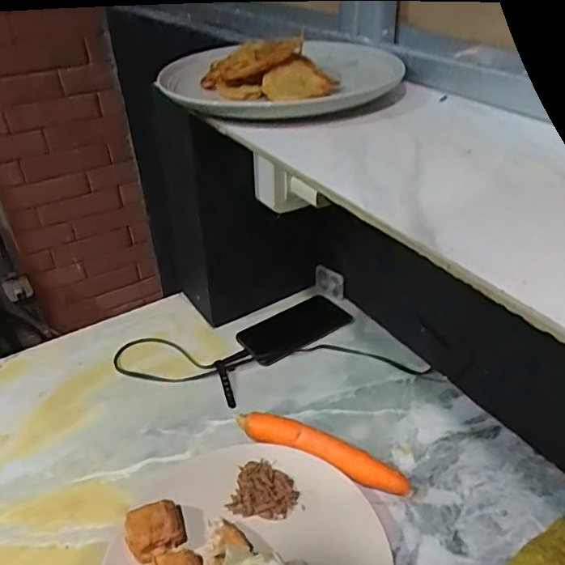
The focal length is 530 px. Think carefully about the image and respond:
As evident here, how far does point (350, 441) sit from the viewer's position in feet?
1.923

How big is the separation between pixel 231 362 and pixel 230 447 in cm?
14.0

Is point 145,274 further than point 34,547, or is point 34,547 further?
point 145,274

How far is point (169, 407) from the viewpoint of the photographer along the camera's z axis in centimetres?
63.6

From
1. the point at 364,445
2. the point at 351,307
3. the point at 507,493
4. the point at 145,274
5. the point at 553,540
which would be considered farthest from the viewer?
the point at 145,274

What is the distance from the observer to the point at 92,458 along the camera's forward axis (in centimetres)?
58.1

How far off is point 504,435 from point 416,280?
196 millimetres

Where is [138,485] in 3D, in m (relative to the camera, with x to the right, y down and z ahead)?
(-0.151, 0.213, 0.552)

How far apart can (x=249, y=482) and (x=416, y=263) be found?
0.971ft

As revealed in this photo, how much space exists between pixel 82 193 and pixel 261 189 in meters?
0.966

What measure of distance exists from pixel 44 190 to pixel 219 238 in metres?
0.879

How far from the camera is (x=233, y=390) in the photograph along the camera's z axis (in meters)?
0.654

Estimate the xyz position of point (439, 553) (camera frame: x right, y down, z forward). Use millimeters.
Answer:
(145, 250, 487)

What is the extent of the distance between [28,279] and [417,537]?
138.4 centimetres

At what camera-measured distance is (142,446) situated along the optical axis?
59.7cm

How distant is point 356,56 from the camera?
61.1 centimetres

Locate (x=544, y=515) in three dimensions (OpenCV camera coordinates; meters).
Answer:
(0.252, 0.224, 0.508)

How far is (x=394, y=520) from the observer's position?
0.512m

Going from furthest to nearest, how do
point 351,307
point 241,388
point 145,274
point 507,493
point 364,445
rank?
1. point 145,274
2. point 351,307
3. point 241,388
4. point 364,445
5. point 507,493

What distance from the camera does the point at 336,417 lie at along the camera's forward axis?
61.8cm

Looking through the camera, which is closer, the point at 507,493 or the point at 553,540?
the point at 553,540

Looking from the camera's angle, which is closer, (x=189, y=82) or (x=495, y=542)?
(x=495, y=542)

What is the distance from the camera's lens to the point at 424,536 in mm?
501
